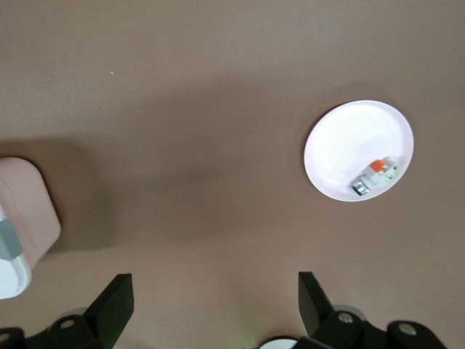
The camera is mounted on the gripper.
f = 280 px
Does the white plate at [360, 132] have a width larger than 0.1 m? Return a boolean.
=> true
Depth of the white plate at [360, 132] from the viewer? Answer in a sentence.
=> The camera is 0.488 m from the white plate at [360, 132].
